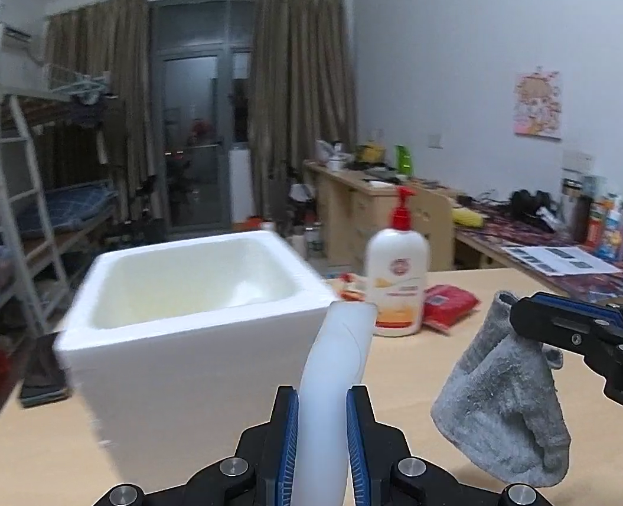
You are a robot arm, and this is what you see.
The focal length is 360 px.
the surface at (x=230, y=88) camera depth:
3.53 m.
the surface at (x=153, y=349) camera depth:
0.18 m.
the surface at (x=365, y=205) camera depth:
1.94 m.
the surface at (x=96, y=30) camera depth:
2.80 m.
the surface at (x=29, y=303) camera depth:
1.54 m.
